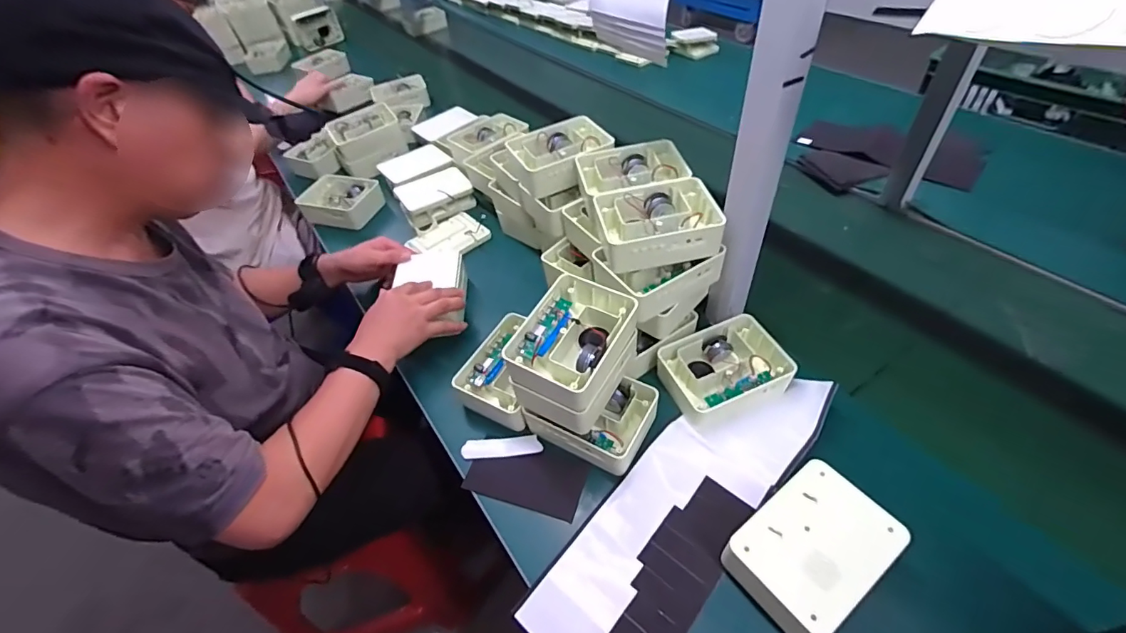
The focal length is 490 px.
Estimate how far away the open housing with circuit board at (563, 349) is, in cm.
56.9
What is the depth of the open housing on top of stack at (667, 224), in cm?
62.0
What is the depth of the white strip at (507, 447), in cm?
61.3
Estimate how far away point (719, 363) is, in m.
0.610
